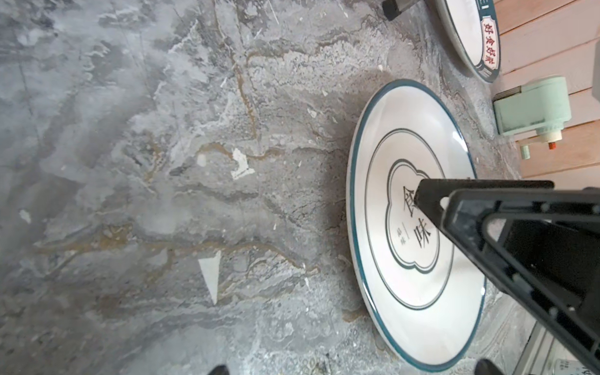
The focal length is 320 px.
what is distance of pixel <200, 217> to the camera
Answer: I'd say 14.9 centimeters.
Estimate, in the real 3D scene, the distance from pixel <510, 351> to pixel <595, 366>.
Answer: Close to 32.4 centimeters.
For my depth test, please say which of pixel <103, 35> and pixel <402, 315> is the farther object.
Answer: pixel <402, 315>
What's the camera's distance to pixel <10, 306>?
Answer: It's 11.0 centimeters away.
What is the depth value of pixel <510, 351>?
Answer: Maybe 35.2 centimeters.
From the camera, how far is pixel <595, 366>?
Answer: It's 9.6 centimeters away.
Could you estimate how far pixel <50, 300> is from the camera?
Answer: Approximately 11.5 centimeters.
